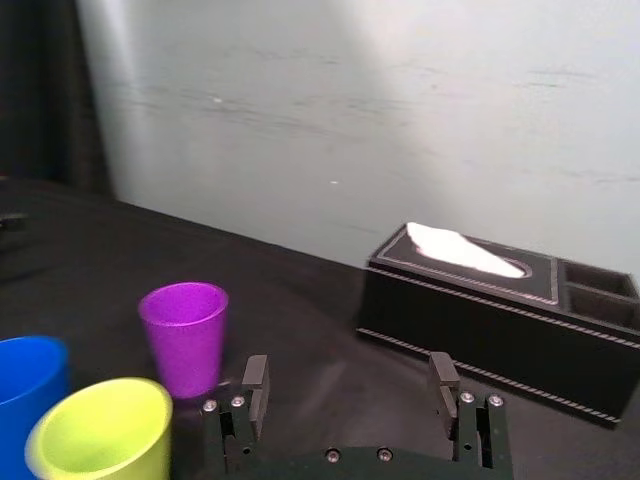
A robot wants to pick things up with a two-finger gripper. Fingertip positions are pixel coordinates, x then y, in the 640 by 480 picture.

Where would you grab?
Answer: [[130, 339], [238, 323]]

